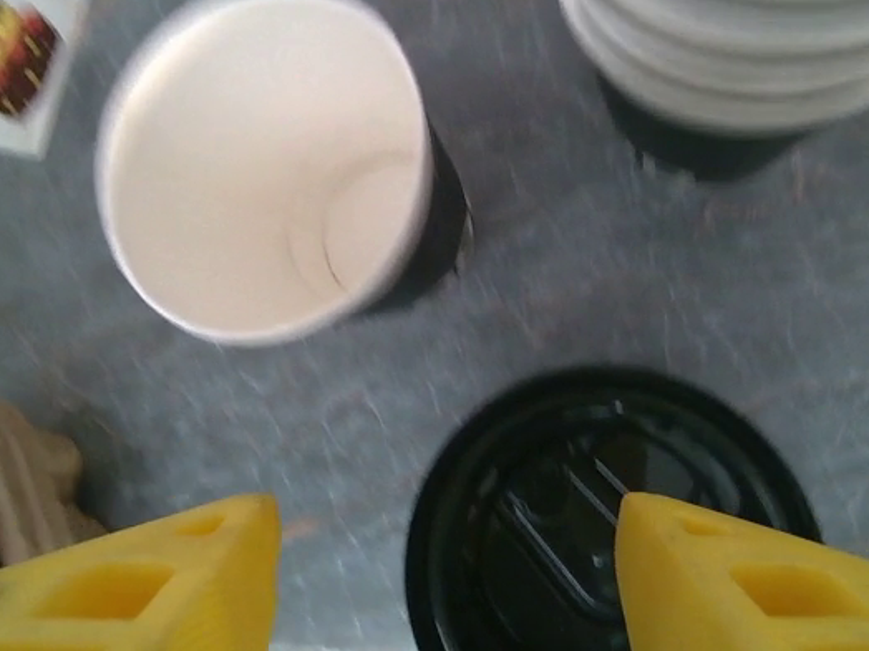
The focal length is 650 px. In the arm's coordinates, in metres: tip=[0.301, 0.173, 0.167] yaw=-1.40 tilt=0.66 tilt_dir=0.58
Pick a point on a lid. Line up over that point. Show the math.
Lid: pixel (509, 564)
Going straight down, the gripper lands at: (533, 462)
Error right in the image ≈ -0.008 m
Error up in the image ≈ -0.026 m
Image right, in the arm's axes = (cos(yaw), sin(yaw)) = (cos(-1.40), sin(-1.40)) = (0.170, -0.985)
Image up, in the arm's axes = (-sin(yaw), cos(yaw)) = (0.985, 0.170)
Move = error right × image right + error up × image up = -0.008 × (0.170, -0.985) + (-0.026) × (0.985, 0.170) = (-0.027, 0.003) m
Target = tip + move = (0.301, 0.173) + (-0.027, 0.003) = (0.274, 0.176) m
Distance to move = √((-0.027)² + 0.003²) = 0.027 m
Lined up to begin with (within 0.02 m)? 0.027 ≥ 0.02, so no
